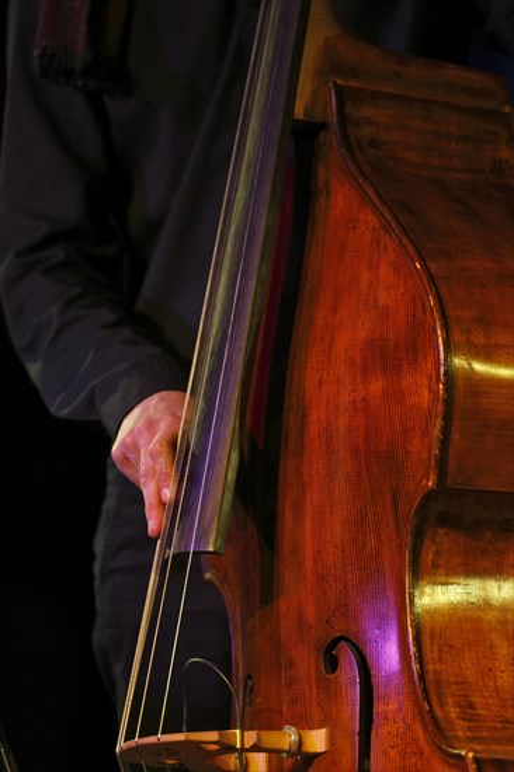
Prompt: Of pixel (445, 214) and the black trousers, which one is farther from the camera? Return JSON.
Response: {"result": "black trousers"}

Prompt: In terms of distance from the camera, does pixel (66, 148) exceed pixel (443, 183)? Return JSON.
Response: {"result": true}

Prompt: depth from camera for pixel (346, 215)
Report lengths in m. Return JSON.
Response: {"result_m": 1.51}

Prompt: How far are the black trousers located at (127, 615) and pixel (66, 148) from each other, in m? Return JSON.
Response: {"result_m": 0.59}

